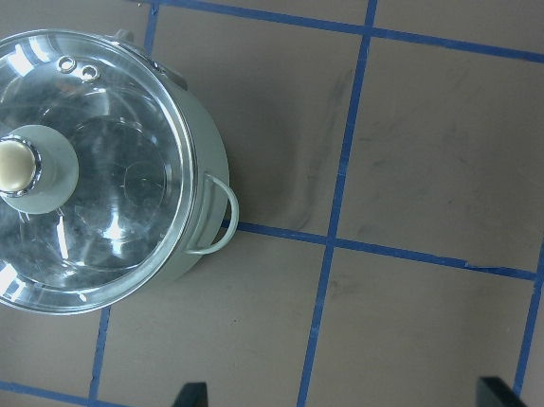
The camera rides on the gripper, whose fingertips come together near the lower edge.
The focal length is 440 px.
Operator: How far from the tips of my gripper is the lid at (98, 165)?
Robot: The fingertips are 32.2 centimeters from the lid at (98, 165).
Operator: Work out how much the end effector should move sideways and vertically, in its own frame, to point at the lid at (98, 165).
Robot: The alignment correction needed for the lid at (98, 165) in the end effector's frame is 19.7 centimeters to the left and 9.2 centimeters up.
